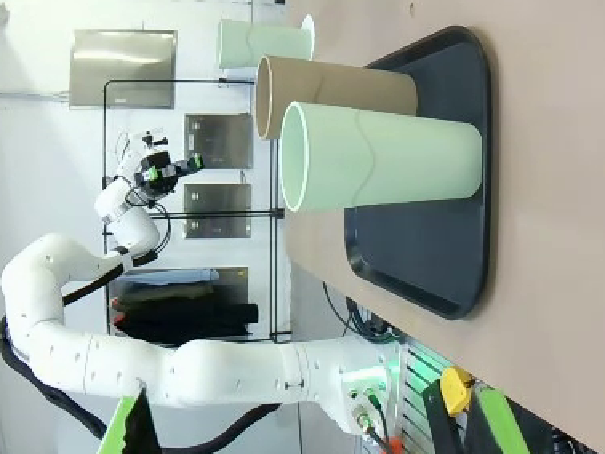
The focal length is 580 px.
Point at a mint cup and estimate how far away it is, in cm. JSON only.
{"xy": [348, 157], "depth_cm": 42.3}
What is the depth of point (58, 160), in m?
4.027
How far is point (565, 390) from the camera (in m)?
0.370
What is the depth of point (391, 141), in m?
0.438
